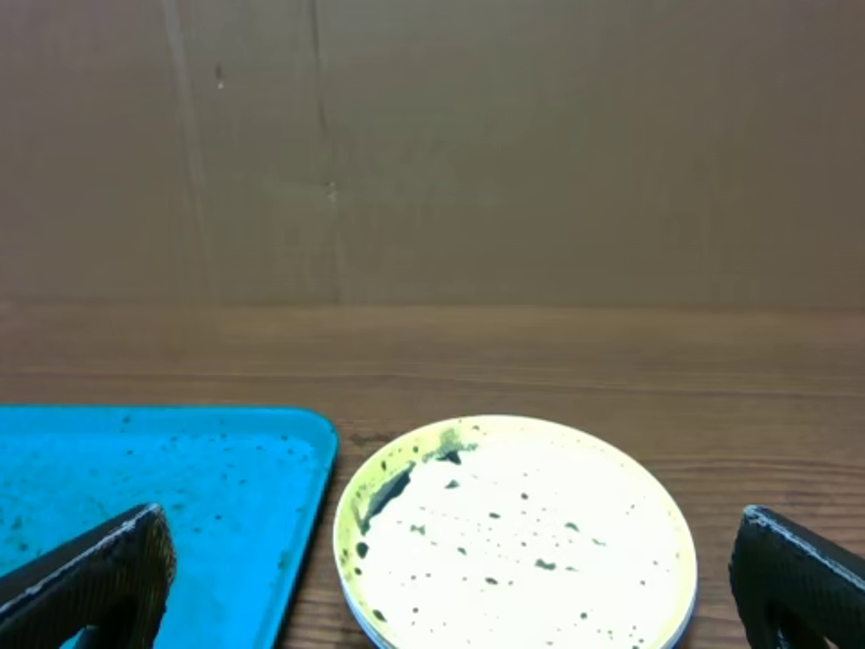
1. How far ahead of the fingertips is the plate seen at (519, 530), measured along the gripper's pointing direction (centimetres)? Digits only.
17.4
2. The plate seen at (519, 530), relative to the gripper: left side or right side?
right
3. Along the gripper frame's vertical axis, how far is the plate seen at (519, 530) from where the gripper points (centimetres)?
down 16.7
